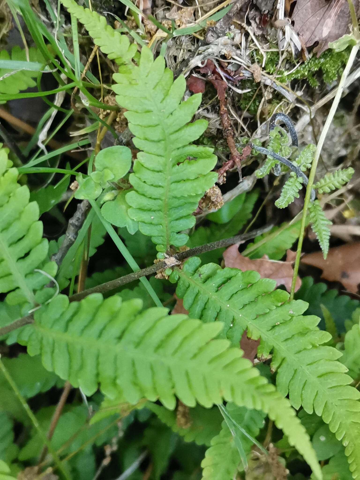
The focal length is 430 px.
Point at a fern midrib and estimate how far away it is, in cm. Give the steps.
Location: (167, 174)
Endpoints: (152, 95), (167, 250)
Apparent span = √((167 − 152)² + (250 − 95)²) = 156 px
Physical span ≈ 4.4 cm
Distance = focal length × physical span ÷ apparent span = 430 × 4.4 ÷ 156 = 12.1 cm
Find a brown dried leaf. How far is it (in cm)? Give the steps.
Location: (264, 266)
Endpoints: (223, 254), (299, 278)
Apparent span = √((299 − 223)² + (278 − 254)²) = 80 px
Physical span ≈ 3.1 cm
Distance = focal length × physical span ÷ apparent span = 430 × 3.1 ÷ 80 = 16.7 cm
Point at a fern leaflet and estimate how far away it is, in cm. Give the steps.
Location: (154, 358)
Endpoints: (34, 317), (308, 437)
Apparent span = √((308 − 34)² + (437 − 317)²) = 299 px
Physical span ≈ 7.5 cm
Distance = focal length × physical span ÷ apparent span = 430 × 7.5 ÷ 299 = 10.8 cm
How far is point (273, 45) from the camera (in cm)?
14.8
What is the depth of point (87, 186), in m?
0.130
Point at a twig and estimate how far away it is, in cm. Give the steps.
Location: (167, 264)
Endpoints: (0, 329), (271, 227)
Apparent span = √((271 − 0)² + (329 − 227)²) = 290 px
Physical span ≈ 9.2 cm
Distance = focal length × physical span ÷ apparent span = 430 × 9.2 ÷ 290 = 13.6 cm
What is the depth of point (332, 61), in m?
0.152
